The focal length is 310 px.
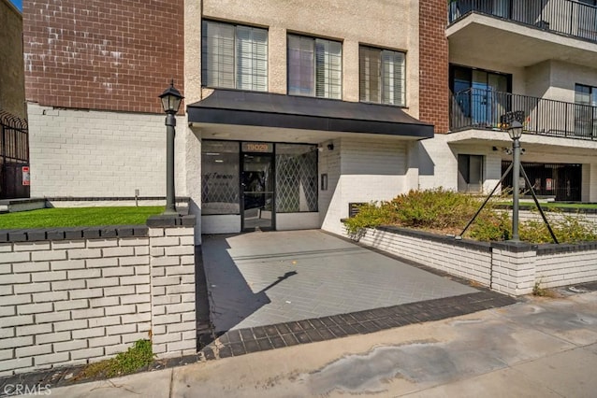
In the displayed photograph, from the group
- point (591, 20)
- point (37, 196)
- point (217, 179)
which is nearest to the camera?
point (37, 196)

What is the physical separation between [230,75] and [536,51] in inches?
426

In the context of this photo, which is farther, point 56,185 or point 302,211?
point 302,211

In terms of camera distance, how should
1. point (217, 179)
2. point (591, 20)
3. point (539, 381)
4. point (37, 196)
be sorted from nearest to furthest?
point (539, 381)
point (37, 196)
point (217, 179)
point (591, 20)

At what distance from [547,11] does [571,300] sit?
40.7 ft

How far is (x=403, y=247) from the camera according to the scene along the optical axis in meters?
7.08

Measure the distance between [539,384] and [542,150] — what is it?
42.2 feet

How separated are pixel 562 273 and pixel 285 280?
4536mm

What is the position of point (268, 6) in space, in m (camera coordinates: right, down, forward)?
(-0.84, -5.35, 8.59)

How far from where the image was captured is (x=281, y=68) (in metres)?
8.67

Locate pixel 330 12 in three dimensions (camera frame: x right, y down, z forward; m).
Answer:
(0.96, -5.52, 9.16)

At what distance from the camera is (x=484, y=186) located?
11.2 metres

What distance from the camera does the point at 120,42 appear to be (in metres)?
7.63

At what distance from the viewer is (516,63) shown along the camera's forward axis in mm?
11959

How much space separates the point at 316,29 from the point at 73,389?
31.1ft

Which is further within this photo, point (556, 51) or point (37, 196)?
point (556, 51)

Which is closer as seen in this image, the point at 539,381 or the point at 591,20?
the point at 539,381

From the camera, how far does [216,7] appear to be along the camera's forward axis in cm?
816

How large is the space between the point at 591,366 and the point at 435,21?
10699 millimetres

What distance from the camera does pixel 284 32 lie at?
8.70 meters

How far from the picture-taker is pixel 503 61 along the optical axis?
11.8 meters

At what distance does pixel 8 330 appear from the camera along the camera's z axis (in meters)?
2.70

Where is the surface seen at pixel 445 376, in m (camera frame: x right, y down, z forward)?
(1.29, 1.55, 2.71)
